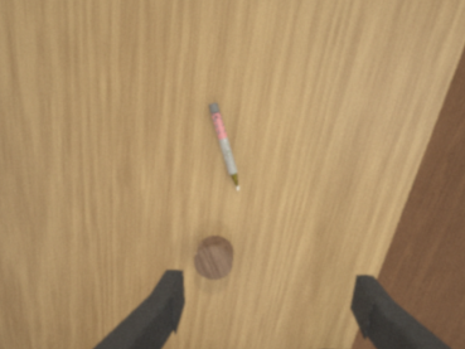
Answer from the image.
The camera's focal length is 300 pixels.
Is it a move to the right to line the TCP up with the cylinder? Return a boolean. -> false
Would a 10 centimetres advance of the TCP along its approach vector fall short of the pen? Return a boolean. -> true
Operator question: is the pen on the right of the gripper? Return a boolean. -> false
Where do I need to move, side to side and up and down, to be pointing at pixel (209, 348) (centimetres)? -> left: 6.1 centimetres and down: 25.7 centimetres
